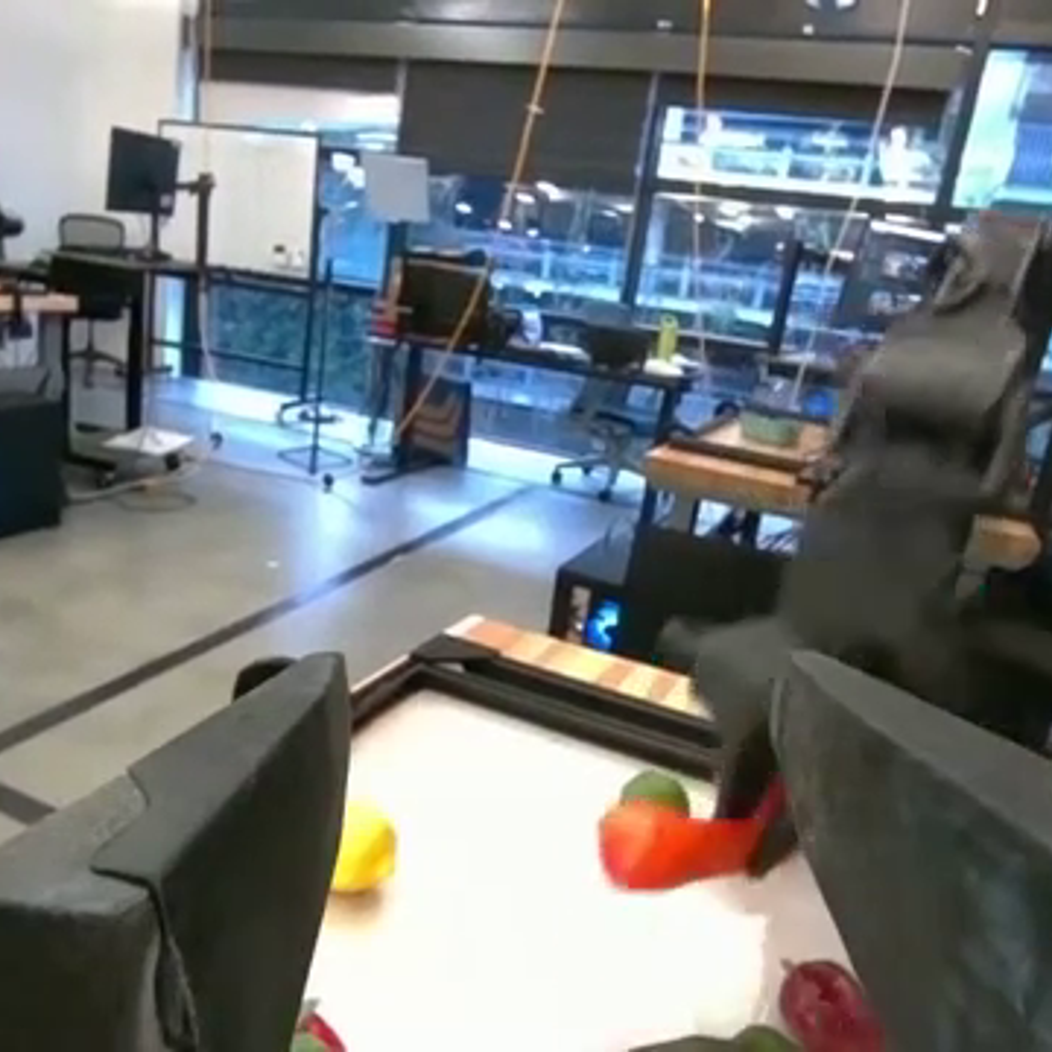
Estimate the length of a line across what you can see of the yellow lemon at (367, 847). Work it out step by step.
Actual span ≈ 4.7 cm
Edge pixels: (359, 893), (375, 807)
Apparent span = √((375 − 359)² + (893 − 807)²) = 87 px
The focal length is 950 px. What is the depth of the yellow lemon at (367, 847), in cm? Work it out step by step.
Distance = focal length × actual span ÷ apparent span = 950 × 4.7 ÷ 87 = 51.3 cm
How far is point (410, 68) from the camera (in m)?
4.856
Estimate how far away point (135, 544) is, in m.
3.541
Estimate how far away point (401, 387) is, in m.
5.074
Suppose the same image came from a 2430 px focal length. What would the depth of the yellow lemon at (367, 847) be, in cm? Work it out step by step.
Distance = focal length × actual span ÷ apparent span = 2430 × 4.7 ÷ 87 = 131.3 cm
